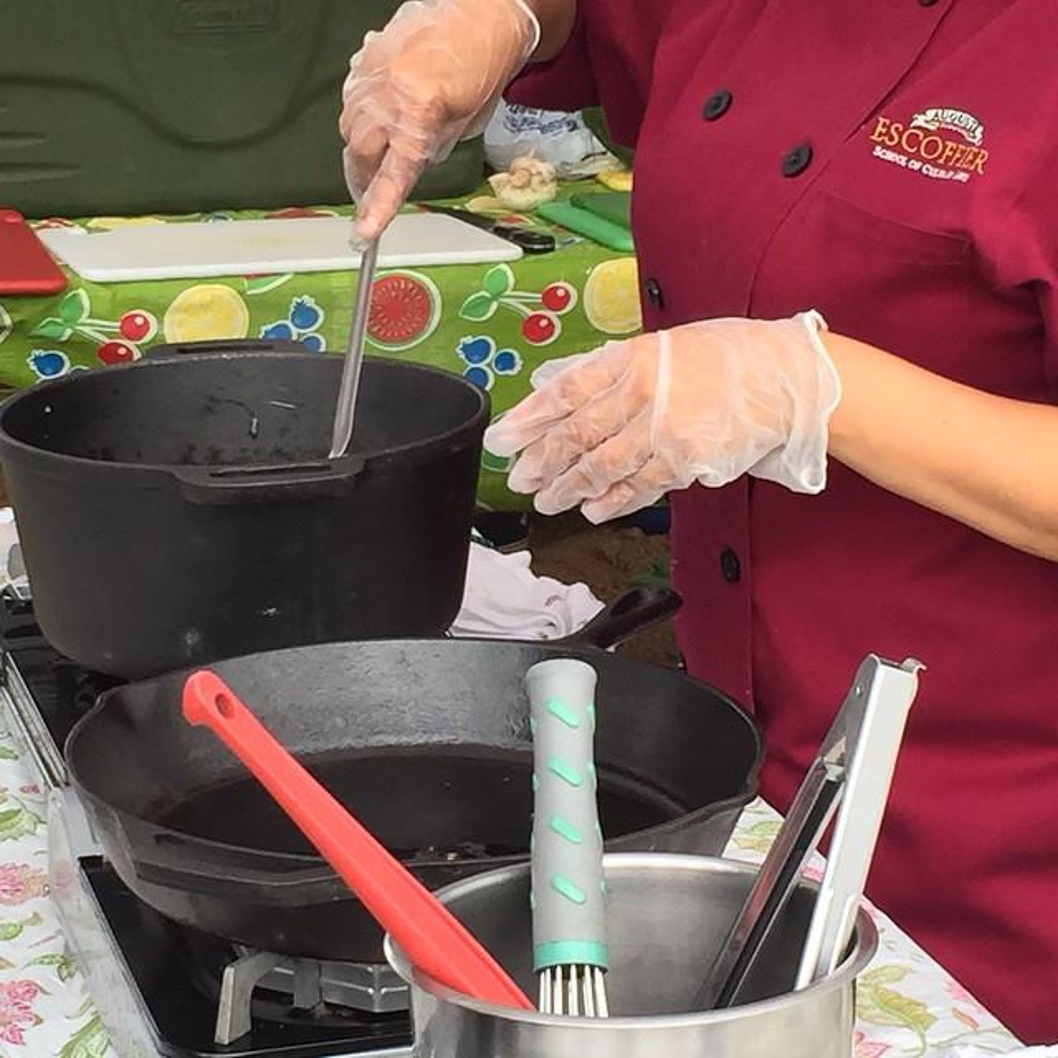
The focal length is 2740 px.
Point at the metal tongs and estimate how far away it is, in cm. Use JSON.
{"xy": [805, 824], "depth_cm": 100.9}
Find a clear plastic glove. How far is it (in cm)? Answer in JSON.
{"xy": [676, 415], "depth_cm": 134.6}
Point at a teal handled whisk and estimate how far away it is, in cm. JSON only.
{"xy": [566, 840], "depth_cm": 101.1}
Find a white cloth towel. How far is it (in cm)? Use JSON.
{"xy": [519, 600], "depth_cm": 171.0}
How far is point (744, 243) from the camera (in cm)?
154.9
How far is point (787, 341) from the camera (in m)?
1.37
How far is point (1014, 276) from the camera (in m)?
1.39
